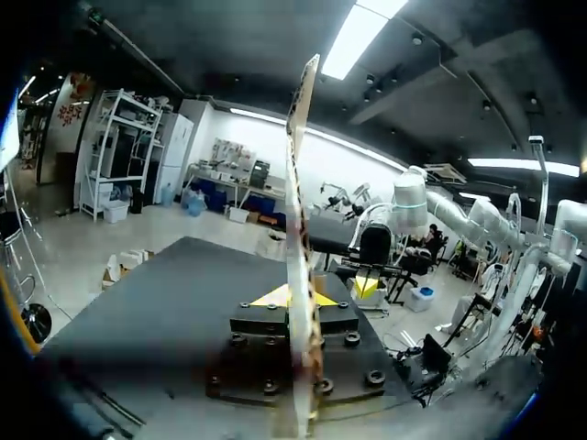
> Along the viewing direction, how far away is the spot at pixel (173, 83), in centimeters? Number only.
308.4
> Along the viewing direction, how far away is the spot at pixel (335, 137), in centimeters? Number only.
459.8
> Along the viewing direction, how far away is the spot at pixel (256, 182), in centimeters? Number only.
439.9
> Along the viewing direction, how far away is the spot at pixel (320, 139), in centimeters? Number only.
482.8
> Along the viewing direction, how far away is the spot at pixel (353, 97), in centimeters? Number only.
345.7
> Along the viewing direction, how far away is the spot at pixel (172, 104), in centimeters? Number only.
357.5
